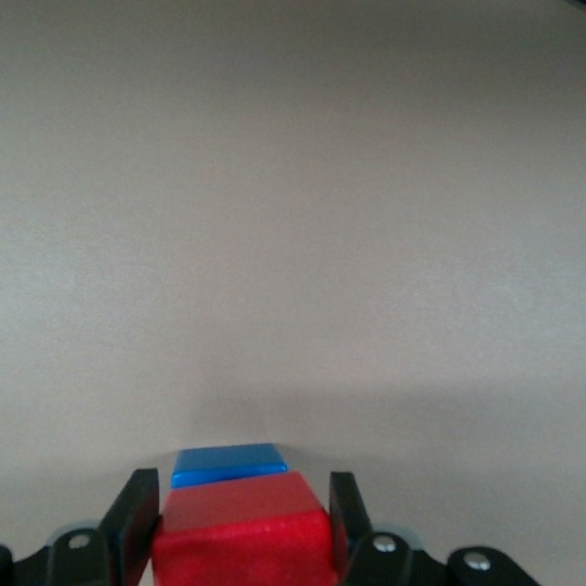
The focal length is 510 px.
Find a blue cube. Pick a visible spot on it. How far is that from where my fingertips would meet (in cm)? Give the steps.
Where the fingertips would meet: pixel (247, 499), depth ≈ 16.4 cm
Blue cube: pixel (201, 466), depth ≈ 22.0 cm
Forward = object depth - fingertip depth = 22.0 - 16.4 = 5.6 cm
Right of the fingertips ≈ -2.4 cm
Down from the fingertips ≈ 0.6 cm
Straight-line distance = √(forward² + right² + down²) = √(5.6² + (-2.4)² + 0.6²) = 6.1 cm
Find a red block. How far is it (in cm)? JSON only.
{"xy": [242, 555], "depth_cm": 13.9}
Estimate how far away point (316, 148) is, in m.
0.271
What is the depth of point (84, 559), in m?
0.109
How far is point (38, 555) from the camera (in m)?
0.118
